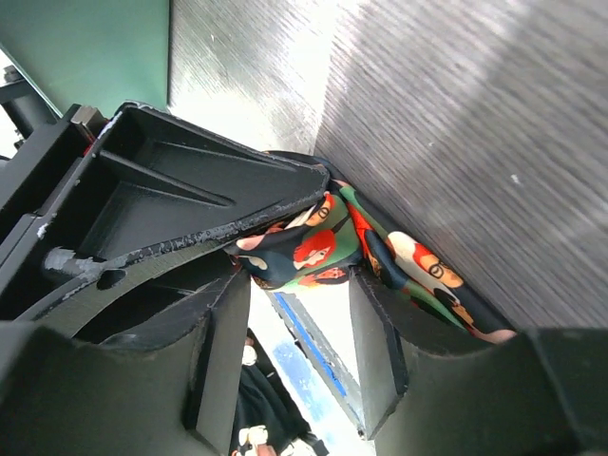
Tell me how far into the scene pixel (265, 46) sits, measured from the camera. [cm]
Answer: 14.0
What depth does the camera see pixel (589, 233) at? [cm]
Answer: 6.9
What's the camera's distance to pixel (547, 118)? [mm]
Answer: 65
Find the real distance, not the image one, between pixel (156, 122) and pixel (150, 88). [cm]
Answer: 17.8
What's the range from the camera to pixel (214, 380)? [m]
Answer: 0.089
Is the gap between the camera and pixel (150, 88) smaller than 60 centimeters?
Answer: Yes.
